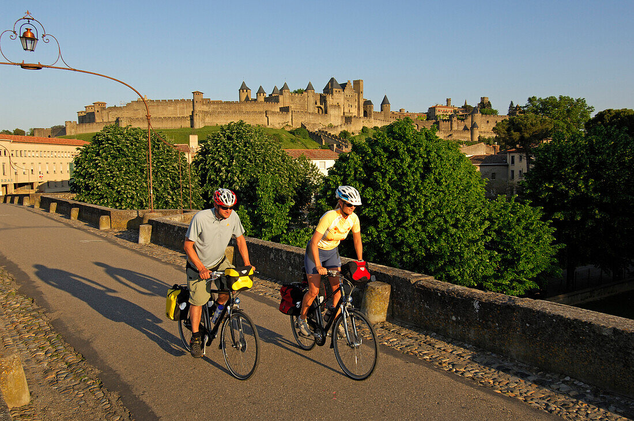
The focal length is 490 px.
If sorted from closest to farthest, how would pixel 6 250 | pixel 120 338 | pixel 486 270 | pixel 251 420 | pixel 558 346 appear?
pixel 251 420, pixel 558 346, pixel 120 338, pixel 6 250, pixel 486 270

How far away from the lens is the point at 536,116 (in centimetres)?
7062

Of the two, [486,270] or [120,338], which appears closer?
[120,338]

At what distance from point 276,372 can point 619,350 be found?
10.9 ft

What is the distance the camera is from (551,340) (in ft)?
16.7

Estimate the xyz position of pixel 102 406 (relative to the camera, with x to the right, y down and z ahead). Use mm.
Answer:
(-1973, 1801, 4461)

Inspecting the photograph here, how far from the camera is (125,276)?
1002 cm

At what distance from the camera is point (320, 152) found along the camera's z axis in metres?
72.4

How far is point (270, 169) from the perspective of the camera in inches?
1389

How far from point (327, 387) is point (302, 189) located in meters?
31.4

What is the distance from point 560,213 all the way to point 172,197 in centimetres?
2527

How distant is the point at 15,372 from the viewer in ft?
14.1

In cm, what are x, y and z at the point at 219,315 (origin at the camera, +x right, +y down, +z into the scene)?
(-105, 113, 522)

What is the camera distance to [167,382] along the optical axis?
16.1ft

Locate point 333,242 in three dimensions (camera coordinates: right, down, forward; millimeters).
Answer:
(187, 361, 5531)

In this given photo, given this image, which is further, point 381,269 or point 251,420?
point 381,269

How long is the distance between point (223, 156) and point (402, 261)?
1807 cm

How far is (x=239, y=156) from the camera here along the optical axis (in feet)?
118

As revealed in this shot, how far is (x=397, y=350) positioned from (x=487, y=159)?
68512 millimetres

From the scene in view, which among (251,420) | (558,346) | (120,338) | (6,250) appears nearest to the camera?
(251,420)

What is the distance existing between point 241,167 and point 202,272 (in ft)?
103

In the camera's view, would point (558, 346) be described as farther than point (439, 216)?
No

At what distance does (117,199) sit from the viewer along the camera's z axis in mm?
32031
